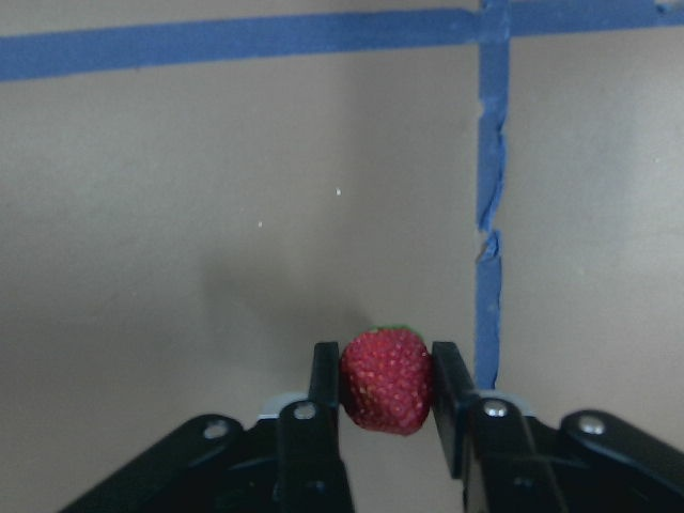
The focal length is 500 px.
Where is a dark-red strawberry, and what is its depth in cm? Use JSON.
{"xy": [386, 363], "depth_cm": 14.2}
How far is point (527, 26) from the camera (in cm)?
14.8
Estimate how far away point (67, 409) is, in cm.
15.4
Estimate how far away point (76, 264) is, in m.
0.14
